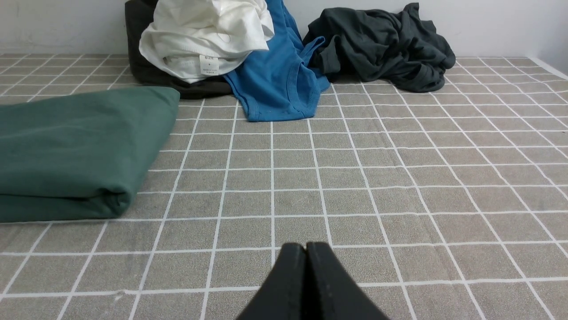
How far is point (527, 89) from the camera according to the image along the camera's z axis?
63.3 centimetres

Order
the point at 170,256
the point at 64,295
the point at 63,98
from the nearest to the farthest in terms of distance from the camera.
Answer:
the point at 64,295 < the point at 170,256 < the point at 63,98

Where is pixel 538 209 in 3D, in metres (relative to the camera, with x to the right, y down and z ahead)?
(0.231, 0.040, 0.380)

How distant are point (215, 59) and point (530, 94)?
47.7 centimetres

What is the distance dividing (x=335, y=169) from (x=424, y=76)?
0.264 metres

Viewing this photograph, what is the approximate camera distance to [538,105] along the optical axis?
1.913ft

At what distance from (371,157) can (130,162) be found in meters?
0.252

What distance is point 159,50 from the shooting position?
57.5 centimetres

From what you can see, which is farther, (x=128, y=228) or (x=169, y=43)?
(x=169, y=43)

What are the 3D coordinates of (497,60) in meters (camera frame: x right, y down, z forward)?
(0.382, -0.200, 0.756)

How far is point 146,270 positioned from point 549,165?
1.395 ft

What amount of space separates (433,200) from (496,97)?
30.7 centimetres

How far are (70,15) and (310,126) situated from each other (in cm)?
49.7

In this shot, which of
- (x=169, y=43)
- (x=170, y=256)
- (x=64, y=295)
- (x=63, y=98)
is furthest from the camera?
(x=169, y=43)

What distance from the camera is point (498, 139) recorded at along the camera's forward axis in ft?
1.621

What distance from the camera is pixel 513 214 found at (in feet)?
1.225

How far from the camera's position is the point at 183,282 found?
0.301m

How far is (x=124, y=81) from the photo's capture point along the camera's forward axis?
62.8 centimetres

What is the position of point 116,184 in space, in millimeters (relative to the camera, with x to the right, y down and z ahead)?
(-148, 14, 339)

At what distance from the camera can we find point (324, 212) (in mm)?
372

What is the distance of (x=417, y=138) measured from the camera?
0.493 m

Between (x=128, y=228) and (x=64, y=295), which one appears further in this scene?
(x=128, y=228)

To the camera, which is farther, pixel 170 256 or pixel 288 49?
pixel 288 49
